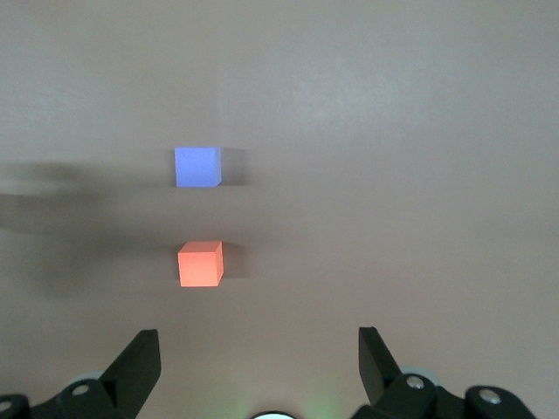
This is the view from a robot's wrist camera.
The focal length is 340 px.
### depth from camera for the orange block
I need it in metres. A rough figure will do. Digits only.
0.55

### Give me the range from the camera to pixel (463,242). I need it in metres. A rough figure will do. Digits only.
0.60

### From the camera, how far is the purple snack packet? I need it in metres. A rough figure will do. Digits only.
Not in frame.

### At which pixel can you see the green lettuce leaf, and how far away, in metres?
Can't see any green lettuce leaf.

